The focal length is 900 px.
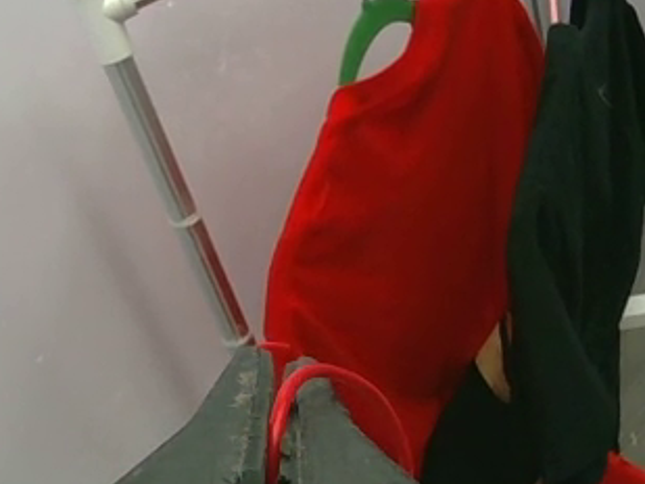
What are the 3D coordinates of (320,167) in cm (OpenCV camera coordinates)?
(-0.2, -4.8, 58.4)

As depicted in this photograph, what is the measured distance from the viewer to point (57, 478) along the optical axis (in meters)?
0.850

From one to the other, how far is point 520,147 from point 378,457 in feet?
2.492

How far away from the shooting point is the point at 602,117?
2.473ft

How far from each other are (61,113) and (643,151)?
0.558 meters

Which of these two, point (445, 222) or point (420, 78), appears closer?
point (420, 78)

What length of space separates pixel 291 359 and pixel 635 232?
458 millimetres

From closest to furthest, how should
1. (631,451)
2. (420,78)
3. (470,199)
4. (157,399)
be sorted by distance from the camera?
(420,78) → (470,199) → (631,451) → (157,399)

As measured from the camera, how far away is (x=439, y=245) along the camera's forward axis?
2.433 feet

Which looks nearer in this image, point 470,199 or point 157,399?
point 470,199

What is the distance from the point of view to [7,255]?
76.3 centimetres

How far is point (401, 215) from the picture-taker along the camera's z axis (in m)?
0.669

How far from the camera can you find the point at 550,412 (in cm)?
56.4

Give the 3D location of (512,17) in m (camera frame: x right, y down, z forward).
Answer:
(0.158, -0.187, 0.762)

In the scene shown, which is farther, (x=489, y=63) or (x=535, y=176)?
(x=489, y=63)

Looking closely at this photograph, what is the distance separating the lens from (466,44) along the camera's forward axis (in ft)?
2.334

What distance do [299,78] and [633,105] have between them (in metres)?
0.323

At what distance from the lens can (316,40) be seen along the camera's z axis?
91.8 centimetres

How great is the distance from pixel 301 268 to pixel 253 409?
46.2 centimetres

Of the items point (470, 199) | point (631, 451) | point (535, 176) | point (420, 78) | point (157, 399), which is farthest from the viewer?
point (157, 399)

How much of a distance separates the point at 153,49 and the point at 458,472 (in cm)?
46.0

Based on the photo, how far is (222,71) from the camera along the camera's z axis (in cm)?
85.3

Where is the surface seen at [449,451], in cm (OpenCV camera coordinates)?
(11.3, 18.7, 80.7)
